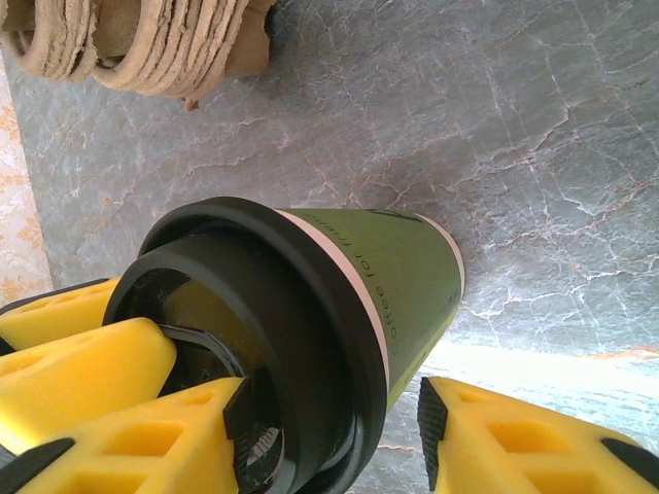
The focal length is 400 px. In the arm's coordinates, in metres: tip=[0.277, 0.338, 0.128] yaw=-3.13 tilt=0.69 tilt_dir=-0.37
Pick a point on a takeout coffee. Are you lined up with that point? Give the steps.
Takeout coffee: pixel (396, 272)
Going straight down, the gripper lands at: (336, 393)
Error right in the image ~ -0.008 m (measured parallel to the ground, though from here the point appears right of the landing spot)
Error up in the image ~ 0.019 m
Image right, in the arm's axes = (cos(yaw), sin(yaw)) = (cos(-3.13), sin(-3.13)) = (-1.000, -0.012)
Image up, in the arm's axes = (-sin(yaw), cos(yaw)) = (0.012, -1.000)
Move = error right * image right + error up * image up = -0.008 * (-1.000, -0.012) + 0.019 * (0.012, -1.000) = (0.008, -0.019) m
Goal = tip + move = (0.277, 0.338) + (0.008, -0.019) = (0.285, 0.319) m
Distance to move = sqrt(0.008**2 + (-0.019)**2) = 0.021 m
Lined up (within 0.02 m)? 0.021 >= 0.02, so no
